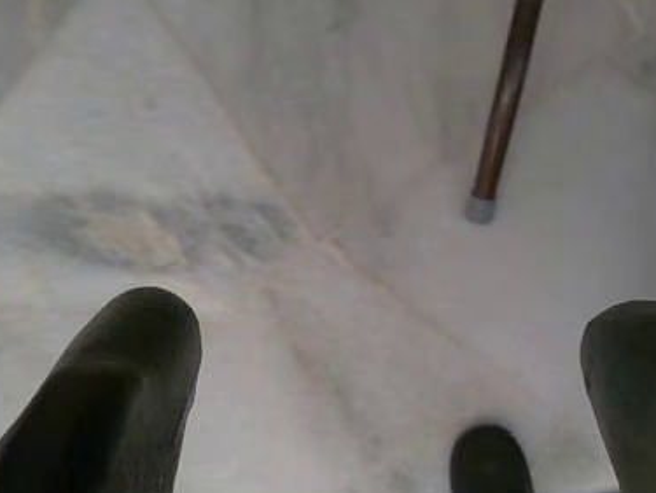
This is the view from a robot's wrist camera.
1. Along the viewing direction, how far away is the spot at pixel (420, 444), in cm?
61.6 cm
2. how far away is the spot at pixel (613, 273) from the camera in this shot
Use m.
0.621 m
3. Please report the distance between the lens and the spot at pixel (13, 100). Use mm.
726 mm
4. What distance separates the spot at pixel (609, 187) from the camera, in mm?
634 mm
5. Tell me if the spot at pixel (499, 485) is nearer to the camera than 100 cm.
Yes
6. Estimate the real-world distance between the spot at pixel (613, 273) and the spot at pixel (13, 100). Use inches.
23.5 in
